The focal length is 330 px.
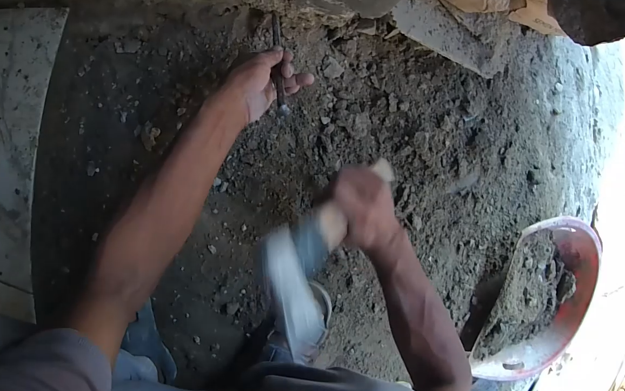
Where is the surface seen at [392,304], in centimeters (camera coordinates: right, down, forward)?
(10.2, 13.6, 39.4)

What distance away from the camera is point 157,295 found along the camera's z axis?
0.521m

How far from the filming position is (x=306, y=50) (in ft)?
1.668

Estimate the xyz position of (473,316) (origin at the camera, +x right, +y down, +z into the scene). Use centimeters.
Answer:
(39.5, 29.3, 70.0)

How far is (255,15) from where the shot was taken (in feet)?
1.550

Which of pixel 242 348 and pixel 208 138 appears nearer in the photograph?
pixel 208 138

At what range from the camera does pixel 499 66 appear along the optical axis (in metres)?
0.516

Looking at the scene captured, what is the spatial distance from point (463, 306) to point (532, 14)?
0.649 m

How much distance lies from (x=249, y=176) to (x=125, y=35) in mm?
322

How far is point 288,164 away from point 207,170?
0.216 meters

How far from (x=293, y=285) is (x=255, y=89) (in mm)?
221

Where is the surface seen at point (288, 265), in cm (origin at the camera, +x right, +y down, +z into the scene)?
(-2.0, 5.9, 27.7)

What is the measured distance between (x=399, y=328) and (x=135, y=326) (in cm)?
40.3

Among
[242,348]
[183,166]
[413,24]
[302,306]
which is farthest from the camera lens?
[242,348]

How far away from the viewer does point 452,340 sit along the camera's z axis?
36.4cm

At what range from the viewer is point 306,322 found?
0.950 feet

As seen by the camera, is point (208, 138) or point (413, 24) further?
point (413, 24)

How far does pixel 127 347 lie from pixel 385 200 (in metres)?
0.443

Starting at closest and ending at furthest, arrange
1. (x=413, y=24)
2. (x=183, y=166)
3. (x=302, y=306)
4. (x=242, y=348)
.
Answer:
(x=302, y=306), (x=183, y=166), (x=413, y=24), (x=242, y=348)

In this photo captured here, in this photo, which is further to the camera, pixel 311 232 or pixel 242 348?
pixel 242 348

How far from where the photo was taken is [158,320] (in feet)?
1.740

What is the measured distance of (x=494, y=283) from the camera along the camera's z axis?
0.689 m

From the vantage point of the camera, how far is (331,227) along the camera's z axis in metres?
0.337
